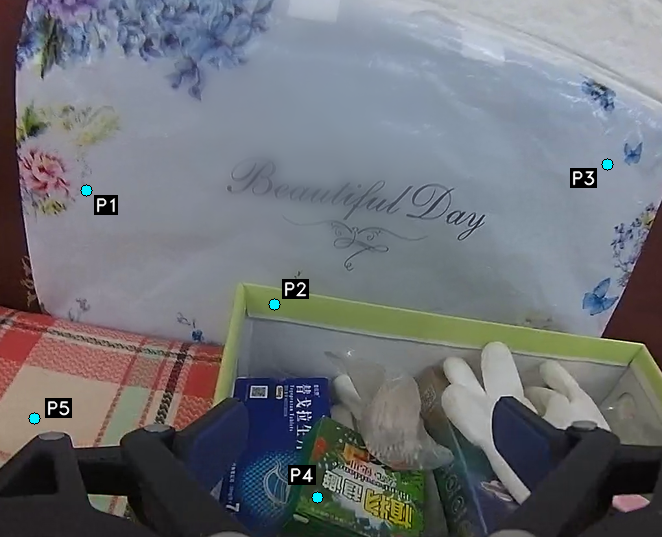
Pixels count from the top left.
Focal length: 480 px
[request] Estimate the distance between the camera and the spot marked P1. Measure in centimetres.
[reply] 29.0 centimetres.
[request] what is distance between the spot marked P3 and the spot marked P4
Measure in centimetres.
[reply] 29.1 centimetres.
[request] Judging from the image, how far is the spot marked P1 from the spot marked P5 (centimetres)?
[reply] 15.1 centimetres.
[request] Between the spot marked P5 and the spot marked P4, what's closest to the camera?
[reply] The spot marked P4.
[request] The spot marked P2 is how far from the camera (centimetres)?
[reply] 26.3 centimetres.
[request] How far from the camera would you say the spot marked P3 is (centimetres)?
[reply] 30.0 centimetres.
